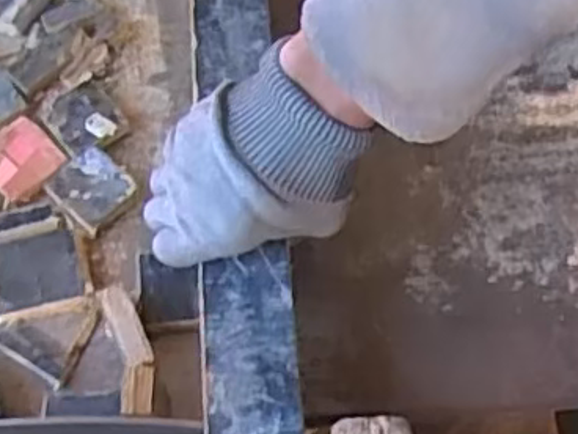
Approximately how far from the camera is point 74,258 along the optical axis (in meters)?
0.552

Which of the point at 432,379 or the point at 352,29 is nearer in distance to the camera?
the point at 352,29

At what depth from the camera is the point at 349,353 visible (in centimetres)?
54.2

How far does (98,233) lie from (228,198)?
0.466ft

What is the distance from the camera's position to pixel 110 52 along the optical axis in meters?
0.634

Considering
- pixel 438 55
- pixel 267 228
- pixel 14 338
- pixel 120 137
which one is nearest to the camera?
pixel 438 55

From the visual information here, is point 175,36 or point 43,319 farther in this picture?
point 175,36

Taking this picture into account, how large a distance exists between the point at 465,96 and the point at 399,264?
0.562ft

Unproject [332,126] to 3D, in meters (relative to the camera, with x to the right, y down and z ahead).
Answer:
(0.022, -0.045, 0.448)

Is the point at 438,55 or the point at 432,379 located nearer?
the point at 438,55

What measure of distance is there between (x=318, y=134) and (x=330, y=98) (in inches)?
0.75

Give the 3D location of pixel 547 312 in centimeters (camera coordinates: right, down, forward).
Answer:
(16.1, 5.9, 55.8)

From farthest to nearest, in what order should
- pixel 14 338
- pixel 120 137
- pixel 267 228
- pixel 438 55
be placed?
pixel 120 137
pixel 14 338
pixel 267 228
pixel 438 55

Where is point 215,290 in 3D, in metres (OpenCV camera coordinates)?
(-0.040, 0.040, 0.490)

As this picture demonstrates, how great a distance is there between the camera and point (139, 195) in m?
0.580

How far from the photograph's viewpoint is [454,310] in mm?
557

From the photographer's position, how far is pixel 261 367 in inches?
18.49

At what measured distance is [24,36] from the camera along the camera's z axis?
0.638 meters

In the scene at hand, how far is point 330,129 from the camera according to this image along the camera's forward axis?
17.68 inches

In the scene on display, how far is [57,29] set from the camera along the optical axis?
63.3cm

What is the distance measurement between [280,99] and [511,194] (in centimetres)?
21.1

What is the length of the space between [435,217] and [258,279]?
152 mm

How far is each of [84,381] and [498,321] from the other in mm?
257
